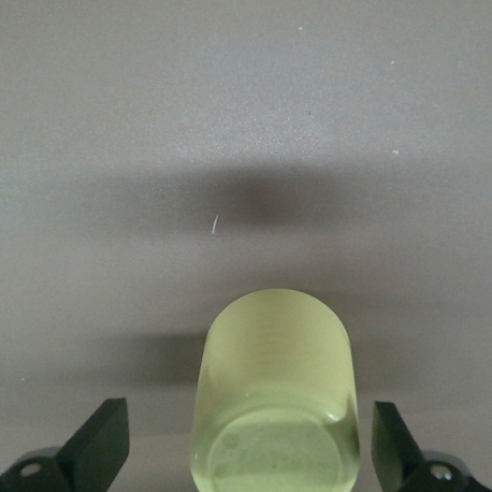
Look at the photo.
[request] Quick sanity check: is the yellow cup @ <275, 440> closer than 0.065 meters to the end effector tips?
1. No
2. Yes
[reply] 2
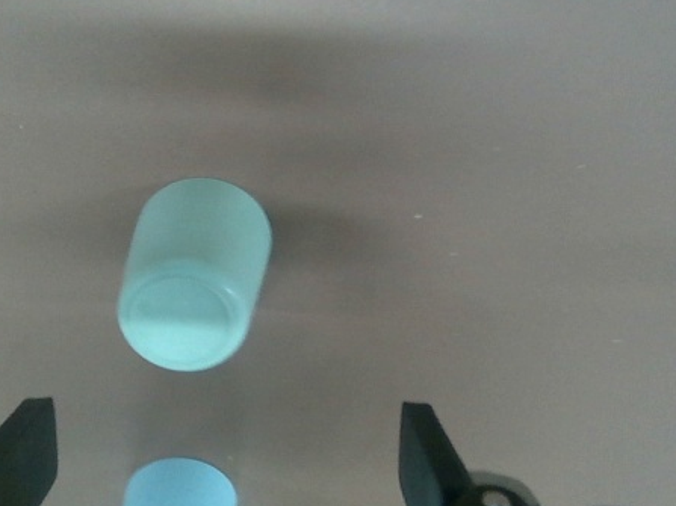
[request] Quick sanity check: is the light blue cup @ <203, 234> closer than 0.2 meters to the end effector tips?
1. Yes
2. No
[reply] 1
